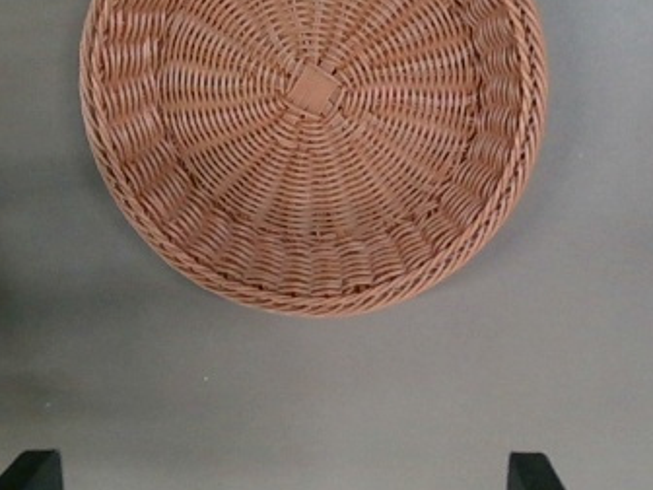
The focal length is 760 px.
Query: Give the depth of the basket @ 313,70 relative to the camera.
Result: Maybe 50.1cm.
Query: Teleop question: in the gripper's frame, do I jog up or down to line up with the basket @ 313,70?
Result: The gripper should go up.
